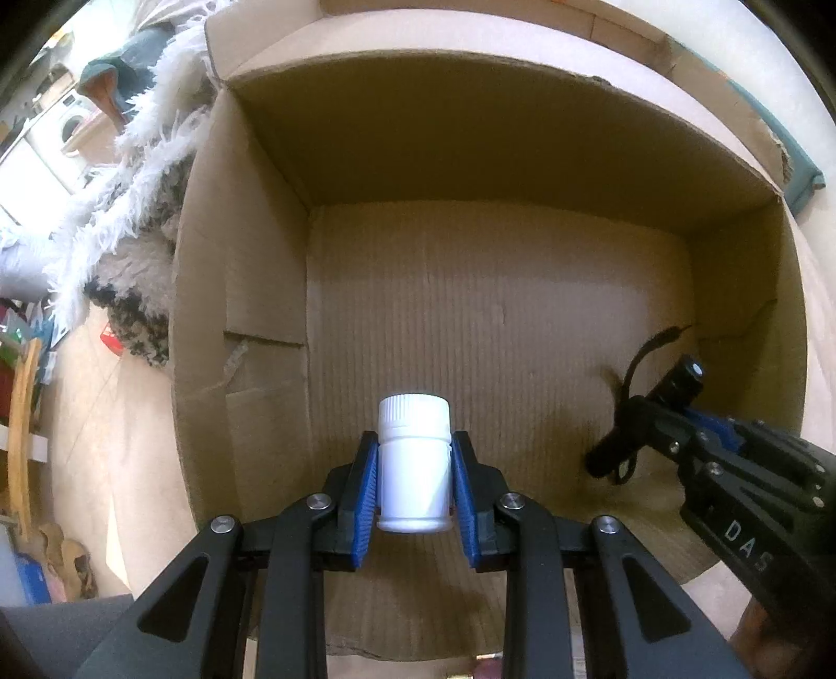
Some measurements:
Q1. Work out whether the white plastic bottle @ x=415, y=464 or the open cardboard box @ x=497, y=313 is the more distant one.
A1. open cardboard box

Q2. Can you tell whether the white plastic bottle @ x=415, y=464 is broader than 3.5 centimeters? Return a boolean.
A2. false

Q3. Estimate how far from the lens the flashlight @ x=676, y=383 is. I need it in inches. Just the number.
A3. 4.1

